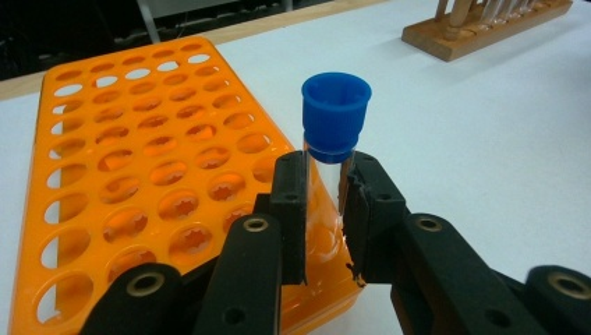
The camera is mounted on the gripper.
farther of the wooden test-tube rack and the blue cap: the wooden test-tube rack
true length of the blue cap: 2 cm
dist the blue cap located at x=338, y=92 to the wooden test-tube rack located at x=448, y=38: 31 cm
